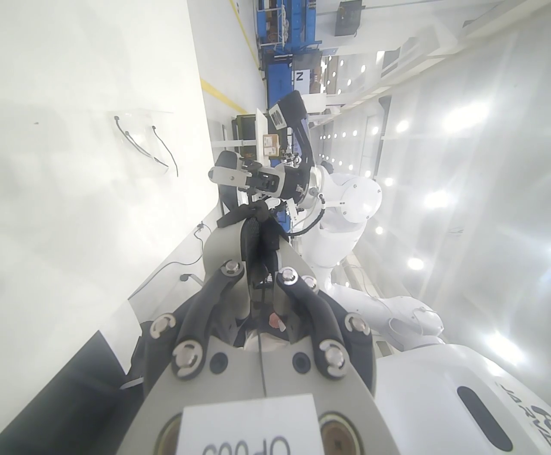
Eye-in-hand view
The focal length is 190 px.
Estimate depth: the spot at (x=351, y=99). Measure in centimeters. 562.3
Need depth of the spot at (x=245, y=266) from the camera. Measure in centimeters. 10.3
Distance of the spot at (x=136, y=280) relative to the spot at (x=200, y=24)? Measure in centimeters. 279.0
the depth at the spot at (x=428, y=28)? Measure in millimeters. 3834
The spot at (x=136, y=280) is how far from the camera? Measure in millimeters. 303
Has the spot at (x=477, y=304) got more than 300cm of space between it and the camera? Yep
